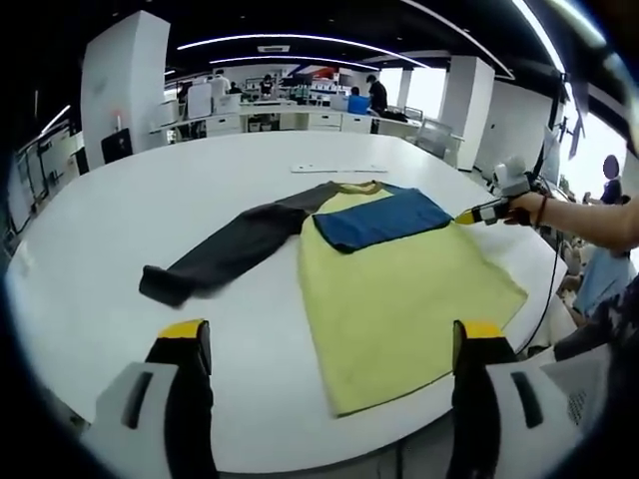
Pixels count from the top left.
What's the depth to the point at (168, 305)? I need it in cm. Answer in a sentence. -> The z-distance from the camera to the point at (168, 305) is 19.4 centimetres.
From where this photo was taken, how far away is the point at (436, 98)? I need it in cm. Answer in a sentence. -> From where the picture was taken, the point at (436, 98) is about 422.1 centimetres away.
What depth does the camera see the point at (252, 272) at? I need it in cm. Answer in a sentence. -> Measured from the camera, the point at (252, 272) is 25.9 centimetres away.
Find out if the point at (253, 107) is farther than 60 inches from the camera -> Yes.
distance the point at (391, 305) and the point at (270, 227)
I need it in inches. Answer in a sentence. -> The segment joining the point at (391, 305) and the point at (270, 227) has a length of 8.6 inches.
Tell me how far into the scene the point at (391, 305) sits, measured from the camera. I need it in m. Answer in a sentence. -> Relative to the camera, the point at (391, 305) sits at a depth of 0.239 metres.
